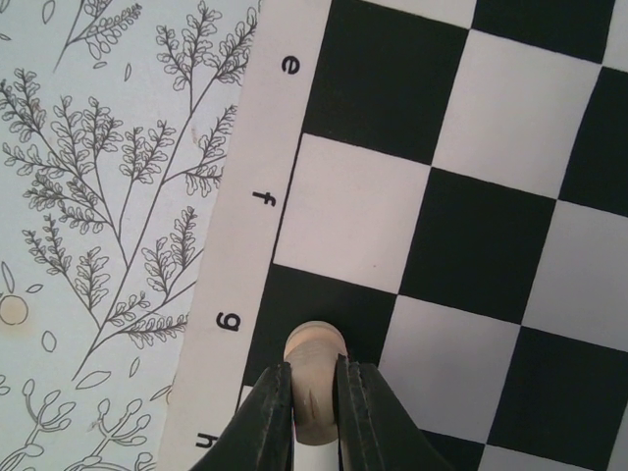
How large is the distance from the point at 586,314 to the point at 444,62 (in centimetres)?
8.2

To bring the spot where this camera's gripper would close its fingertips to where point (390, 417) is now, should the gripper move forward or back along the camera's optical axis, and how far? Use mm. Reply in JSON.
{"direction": "back", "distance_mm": 28}

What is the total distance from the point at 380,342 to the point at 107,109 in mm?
102

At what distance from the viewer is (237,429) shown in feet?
0.211

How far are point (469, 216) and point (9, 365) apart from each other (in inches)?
5.59

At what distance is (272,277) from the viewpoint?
0.120 m

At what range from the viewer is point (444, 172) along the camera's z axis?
117mm

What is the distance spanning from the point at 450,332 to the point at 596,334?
4.2 cm

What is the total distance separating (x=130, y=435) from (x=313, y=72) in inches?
4.69

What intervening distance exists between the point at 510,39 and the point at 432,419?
109 mm

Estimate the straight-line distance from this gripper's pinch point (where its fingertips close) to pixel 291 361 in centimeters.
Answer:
1.0

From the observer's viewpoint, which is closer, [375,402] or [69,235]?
[375,402]

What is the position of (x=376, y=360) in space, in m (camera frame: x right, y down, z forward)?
(0.018, 0.036, 0.122)

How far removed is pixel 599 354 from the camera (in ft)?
0.397

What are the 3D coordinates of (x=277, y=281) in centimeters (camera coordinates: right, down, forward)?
(-1.0, 1.3, 12.0)

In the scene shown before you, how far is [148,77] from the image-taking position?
0.118 meters

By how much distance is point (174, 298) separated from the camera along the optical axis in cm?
12.2

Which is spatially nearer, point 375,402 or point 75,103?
point 375,402

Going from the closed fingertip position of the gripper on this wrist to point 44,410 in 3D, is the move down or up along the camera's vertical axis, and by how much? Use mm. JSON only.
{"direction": "down", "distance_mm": 18}

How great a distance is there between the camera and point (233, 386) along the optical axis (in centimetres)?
12.3

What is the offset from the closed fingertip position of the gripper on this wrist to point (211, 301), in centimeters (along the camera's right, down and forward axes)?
(-3.1, -1.6, 2.6)

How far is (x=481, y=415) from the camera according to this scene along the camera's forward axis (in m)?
0.123

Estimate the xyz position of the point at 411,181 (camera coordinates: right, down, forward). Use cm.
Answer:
(2.7, -1.5, 11.8)

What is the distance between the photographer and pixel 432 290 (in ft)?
0.394
